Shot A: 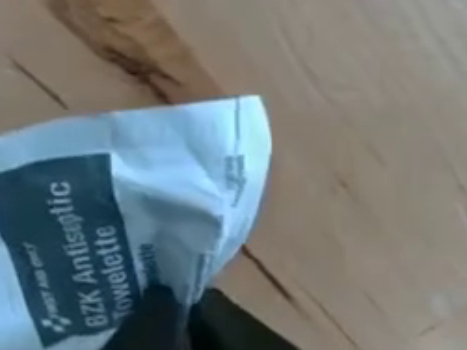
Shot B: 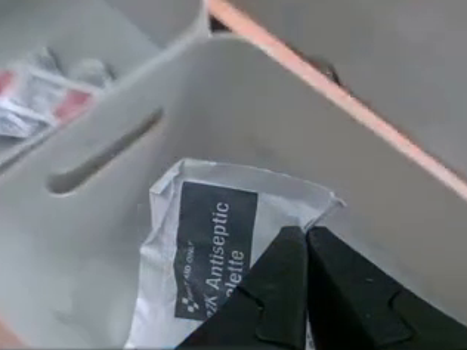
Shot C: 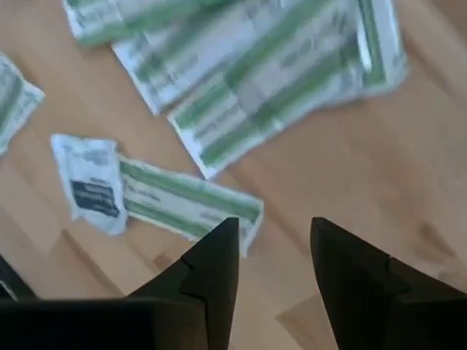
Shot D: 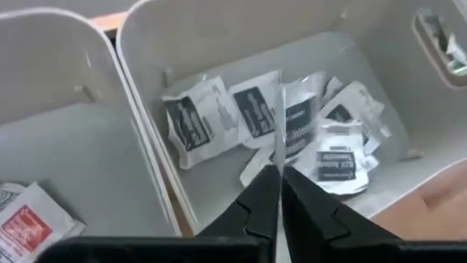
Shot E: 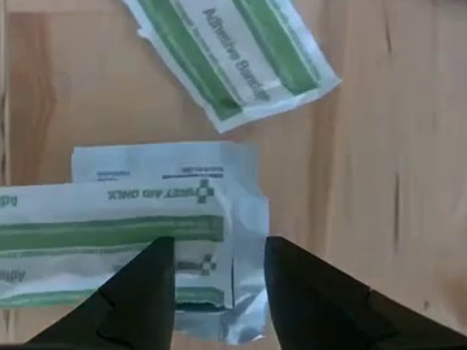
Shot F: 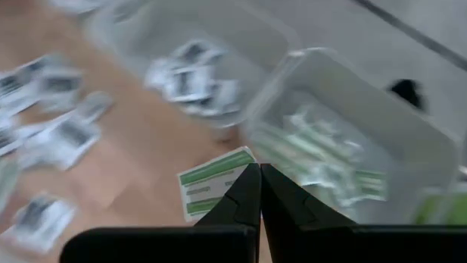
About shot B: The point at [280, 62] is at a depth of 0.187 m.
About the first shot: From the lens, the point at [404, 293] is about 0.091 m away.
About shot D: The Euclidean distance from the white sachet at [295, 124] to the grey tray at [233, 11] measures 0.082 m.
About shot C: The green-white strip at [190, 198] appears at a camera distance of 0.153 m.
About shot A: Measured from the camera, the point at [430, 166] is 0.085 m away.
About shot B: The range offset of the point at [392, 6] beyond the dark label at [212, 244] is 1.340 m.
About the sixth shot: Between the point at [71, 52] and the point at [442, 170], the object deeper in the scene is the point at [71, 52].
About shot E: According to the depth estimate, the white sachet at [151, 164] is 0.107 m from the camera.
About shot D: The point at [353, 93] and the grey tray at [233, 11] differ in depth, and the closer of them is the grey tray at [233, 11].
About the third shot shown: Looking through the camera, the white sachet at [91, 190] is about 0.183 m away.
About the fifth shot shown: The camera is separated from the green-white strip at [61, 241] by 0.107 m.
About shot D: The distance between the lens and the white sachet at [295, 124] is 0.196 m.
